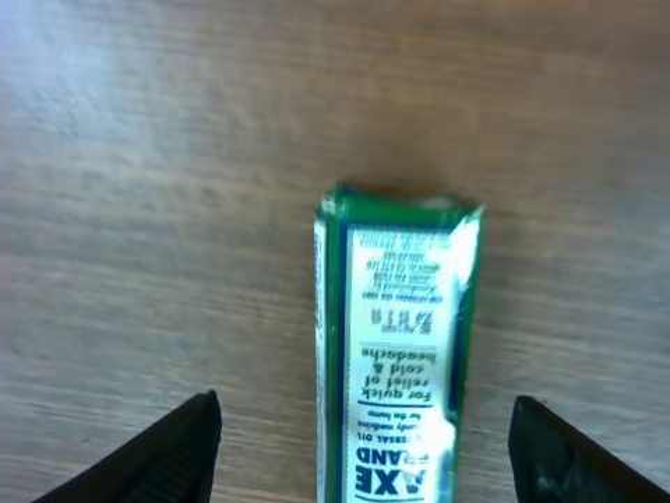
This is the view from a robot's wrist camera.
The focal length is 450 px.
1. Work out how far the spot at pixel <110, 211> is from the small green box located at <395, 334>.
0.084 metres
2. Work out how far the spot at pixel <42, 330> is from the spot at pixel <662, 112>.
0.178 metres
3. Work out how far the spot at pixel <402, 116> is from the spot at pixel <219, 288>.
0.067 metres
4. Work out how far the spot at pixel <9, 365> is from the spot at pixel <60, 45>.
0.092 metres
